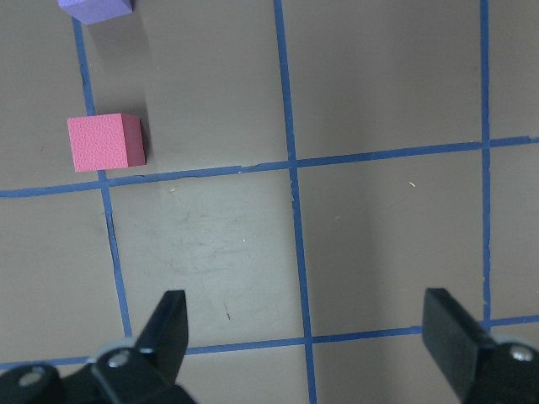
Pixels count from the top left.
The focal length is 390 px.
<question>Before grasping the pinkish-red block at column 105, row 140, what lateral and vertical alignment move is needed?</question>
<answer>Left: 20.4 centimetres, up: 4.6 centimetres.</answer>
<question>Exercise: find the lateral displacement from the fingertips to the purple block at column 88, row 13.</question>
<answer>Left: 22.7 centimetres.</answer>
<question>Figure out if the end effector must move up or down in its own image frame to point at the purple block at column 88, row 13.</question>
<answer>Up.</answer>
<question>How far in the gripper's pointing direction does the pinkish-red block at column 105, row 140 lie beyond the fingertips?</question>
<answer>About 28.1 centimetres.</answer>
